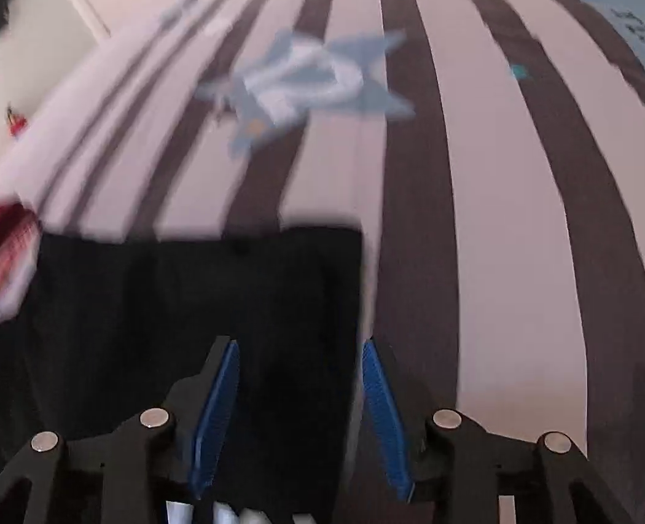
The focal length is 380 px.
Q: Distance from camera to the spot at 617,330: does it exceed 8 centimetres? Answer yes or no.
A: Yes.
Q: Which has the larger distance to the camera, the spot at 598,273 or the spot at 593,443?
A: The spot at 598,273.
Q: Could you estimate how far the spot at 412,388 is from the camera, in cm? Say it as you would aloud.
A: Nine centimetres.
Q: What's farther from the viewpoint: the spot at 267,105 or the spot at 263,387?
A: The spot at 267,105.
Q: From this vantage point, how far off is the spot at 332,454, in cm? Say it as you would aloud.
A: Fourteen centimetres.
